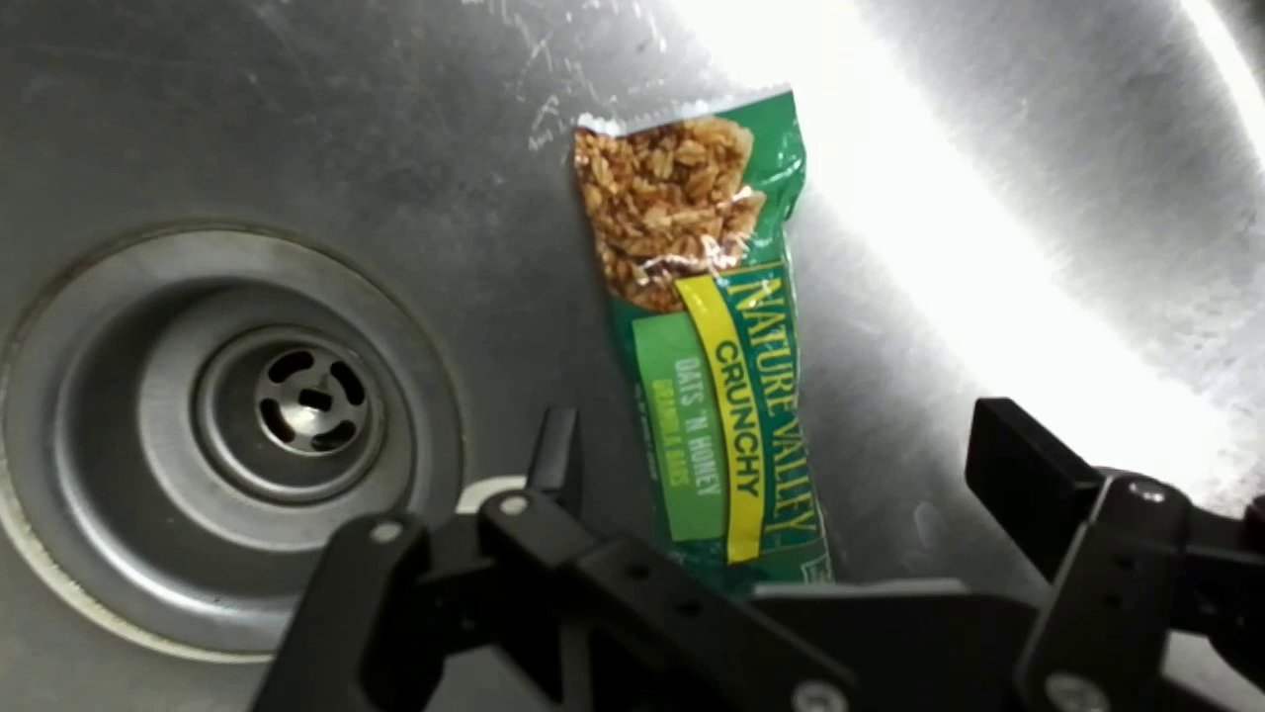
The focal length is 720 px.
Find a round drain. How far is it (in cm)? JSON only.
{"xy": [230, 408], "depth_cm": 22.4}
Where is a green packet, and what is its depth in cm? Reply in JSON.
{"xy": [692, 179], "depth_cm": 15.8}
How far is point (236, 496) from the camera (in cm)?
22.0
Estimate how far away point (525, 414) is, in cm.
18.6
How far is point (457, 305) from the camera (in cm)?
17.9
